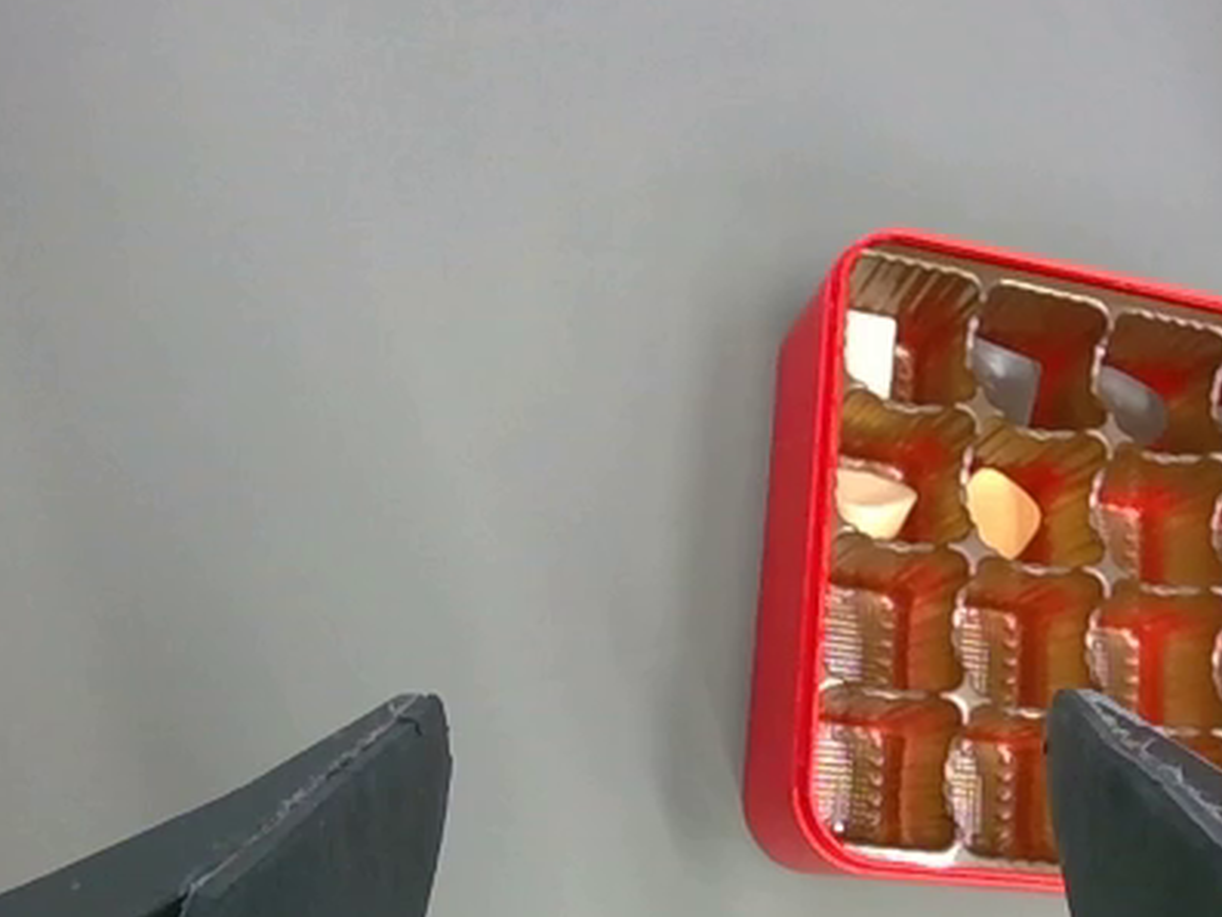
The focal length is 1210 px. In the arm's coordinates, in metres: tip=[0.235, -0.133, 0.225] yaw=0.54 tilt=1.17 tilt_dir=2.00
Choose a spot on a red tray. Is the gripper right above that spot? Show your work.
Red tray: at (1195, 450)
Where the gripper would land: (569, 837)
Offset right in the picture ≈ 0.196 m
Offset up in the picture ≈ 0.125 m
Picture right, in the arm's axes = (cos(yaw), sin(yaw)) = (cos(0.54), sin(0.54)) = (0.858, 0.514)
Picture up, in the arm's axes = (-sin(yaw), cos(yaw)) = (-0.514, 0.858)
Move = offset right × picture right + offset up × picture up = 0.196 × (0.858, 0.514) + 0.125 × (-0.514, 0.858) = (0.104, 0.208) m
Goal = tip + move = (0.235, -0.133) + (0.104, 0.208) = (0.339, 0.075) m
Distance to move = √(0.104² + 0.208²) = 0.233 m
Lined up (within 0.02 m)? 0.233 ≥ 0.02, so no
